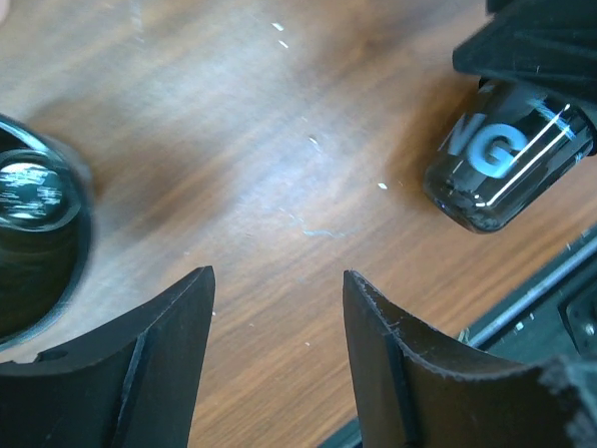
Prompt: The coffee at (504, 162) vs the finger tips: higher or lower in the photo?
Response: higher

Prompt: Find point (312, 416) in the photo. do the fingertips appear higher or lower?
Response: higher

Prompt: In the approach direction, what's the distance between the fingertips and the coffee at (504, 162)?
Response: 9.9 cm

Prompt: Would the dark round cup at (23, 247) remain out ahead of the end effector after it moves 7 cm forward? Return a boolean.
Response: false

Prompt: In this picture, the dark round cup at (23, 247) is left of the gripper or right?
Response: left

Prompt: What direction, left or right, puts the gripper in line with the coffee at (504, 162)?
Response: right

